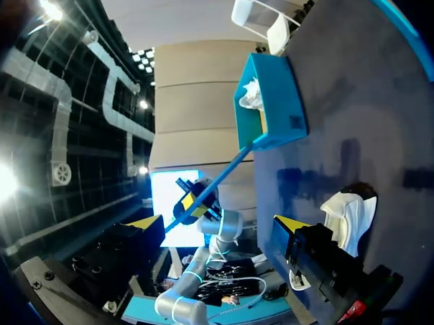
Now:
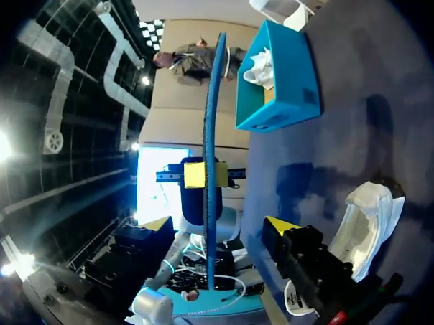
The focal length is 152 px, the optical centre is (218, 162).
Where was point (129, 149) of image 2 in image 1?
[137, 174]
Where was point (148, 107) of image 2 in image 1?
[151, 131]
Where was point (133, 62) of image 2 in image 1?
[128, 87]
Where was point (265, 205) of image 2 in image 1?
[273, 210]
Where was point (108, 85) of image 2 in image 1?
[108, 113]
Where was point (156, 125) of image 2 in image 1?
[164, 150]
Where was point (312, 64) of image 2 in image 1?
[296, 88]
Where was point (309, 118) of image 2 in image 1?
[298, 136]
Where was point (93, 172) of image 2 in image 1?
[104, 200]
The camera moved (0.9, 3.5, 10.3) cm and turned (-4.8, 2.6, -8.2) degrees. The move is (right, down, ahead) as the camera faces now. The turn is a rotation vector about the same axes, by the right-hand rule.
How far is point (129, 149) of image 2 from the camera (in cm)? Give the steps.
Same point in image 1: (137, 174)
Lens distortion: too large to triangulate
Depth by eye ≈ 510.9 cm
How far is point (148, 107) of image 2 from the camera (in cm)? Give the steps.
Same point in image 1: (151, 131)
Lens distortion: too large to triangulate
Depth by eye ≈ 562.7 cm
